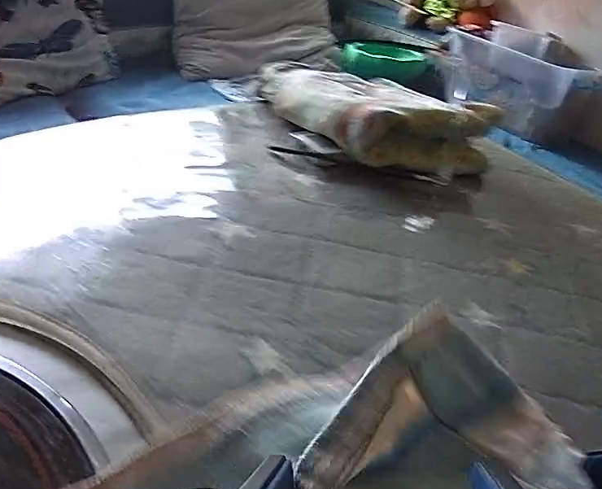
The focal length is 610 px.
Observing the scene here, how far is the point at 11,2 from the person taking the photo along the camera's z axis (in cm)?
152.4

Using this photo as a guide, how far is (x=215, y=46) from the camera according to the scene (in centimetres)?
190.8

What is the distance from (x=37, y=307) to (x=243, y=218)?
0.151 m

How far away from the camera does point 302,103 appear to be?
533 mm

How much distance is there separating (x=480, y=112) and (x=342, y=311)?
0.297 meters

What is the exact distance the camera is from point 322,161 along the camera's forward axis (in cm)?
49.0

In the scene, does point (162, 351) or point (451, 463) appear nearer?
point (451, 463)

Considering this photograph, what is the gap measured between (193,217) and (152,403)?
16.5 cm

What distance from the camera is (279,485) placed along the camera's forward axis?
0.388ft

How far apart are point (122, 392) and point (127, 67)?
180.3 centimetres

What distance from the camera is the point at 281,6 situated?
2.024 m

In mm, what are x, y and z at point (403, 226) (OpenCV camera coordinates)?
(70, -13, 416)

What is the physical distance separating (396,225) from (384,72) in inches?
62.43

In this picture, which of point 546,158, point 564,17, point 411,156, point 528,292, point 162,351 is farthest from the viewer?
point 564,17

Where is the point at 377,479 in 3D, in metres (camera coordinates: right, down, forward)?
(0.024, 0.077, 0.187)

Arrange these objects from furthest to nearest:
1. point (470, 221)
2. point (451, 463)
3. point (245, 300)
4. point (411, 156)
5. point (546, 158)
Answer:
1. point (546, 158)
2. point (411, 156)
3. point (470, 221)
4. point (245, 300)
5. point (451, 463)

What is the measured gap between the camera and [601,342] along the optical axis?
0.324 metres

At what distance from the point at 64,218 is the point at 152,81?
150.6 cm

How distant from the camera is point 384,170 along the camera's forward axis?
492 millimetres

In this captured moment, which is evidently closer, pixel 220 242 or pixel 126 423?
pixel 126 423

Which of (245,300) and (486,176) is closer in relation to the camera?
(245,300)

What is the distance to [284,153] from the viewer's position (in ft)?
1.640

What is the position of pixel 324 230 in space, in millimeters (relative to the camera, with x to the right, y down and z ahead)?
(15, -9, 394)
